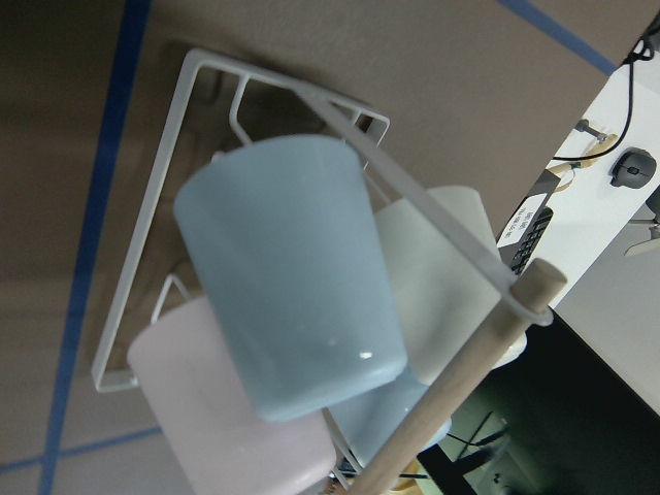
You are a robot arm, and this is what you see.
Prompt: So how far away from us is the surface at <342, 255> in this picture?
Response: About 16.9 centimetres

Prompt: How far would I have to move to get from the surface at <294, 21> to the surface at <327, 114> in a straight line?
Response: About 5.0 centimetres

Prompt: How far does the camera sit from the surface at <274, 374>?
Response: About 16.0 centimetres

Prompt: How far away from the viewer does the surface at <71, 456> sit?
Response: About 34.9 centimetres

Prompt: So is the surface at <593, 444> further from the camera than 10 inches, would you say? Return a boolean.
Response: True

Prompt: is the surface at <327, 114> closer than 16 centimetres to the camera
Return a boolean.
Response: False

